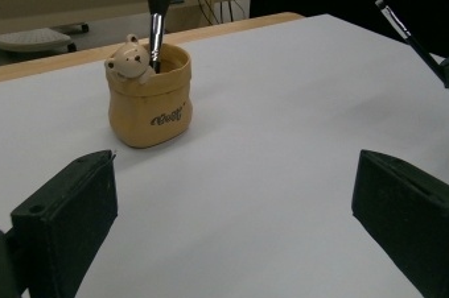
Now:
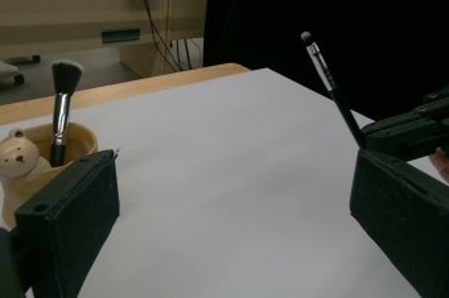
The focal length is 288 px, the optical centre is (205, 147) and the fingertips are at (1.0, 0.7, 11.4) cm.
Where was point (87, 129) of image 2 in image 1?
[180, 48]
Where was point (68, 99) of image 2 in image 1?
[162, 20]
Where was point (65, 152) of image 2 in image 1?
[159, 68]
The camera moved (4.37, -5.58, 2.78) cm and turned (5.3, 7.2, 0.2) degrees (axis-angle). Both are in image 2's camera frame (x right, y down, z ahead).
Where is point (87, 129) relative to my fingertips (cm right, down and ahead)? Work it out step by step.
In image 1: (180, 48)
Lens distortion: small
Corrected for the turn = (180, 48) rotated by (-5.3, -7.2, -0.2) degrees = (144, 76)
Shift in x = 144 − 87 = 57 px
Pixels from centre = 144 − 205 = -61 px
Depth = (focal length × move right − pixels from centre × move ahead) / shift = (288 × 4.37 − (-61) × 2.78) / 57 = (1258.56 − (-169.58)) / 57 = 1428.14 / 57 = 25.1 cm
Right of the camera = (x − centre x) × depth / focal length = (87 − 205) × 25.1 / 288 = -10.3 cm
Down from the camera = (y − centre y) × depth / focal length = (129 − 147) × 25.1 / 288 = -1.6 cm
From the fingertips = (right, down, depth) − fingertips = (-10.3, -1.6, 25.1) − (1.0, 0.7, 11.4) = (-11.3, -2.3, 13.7) cm
Between the fingers? no
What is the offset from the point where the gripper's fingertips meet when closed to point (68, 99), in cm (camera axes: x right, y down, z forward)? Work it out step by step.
In image 1: (162, 20)
Lens distortion: small
Corrected for the turn = (162, 20) rotated by (-5.3, -7.2, -0.2) degrees = (126, 48)
Shift in x = 126 − 68 = 58 px
Pixels from centre = 126 − 205 = -79 px
Depth = (focal length × move right − pixels from centre × move ahead) / shift = (288 × 4.37 − (-79) × 2.78) / 58 = (1258.56 − (-219.62)) / 58 = 1478.18 / 58 = 25.5 cm
Right of the camera ≈ -12.3 cm
Down from the camera ≈ -4.3 cm
From the fingertips = (right, down, depth) − fingertips = (-12.3, -4.3, 25.5) − (1.0, 0.7, 11.4) = (-13.3, -5.0, 14.1) cm
Between the fingers? no
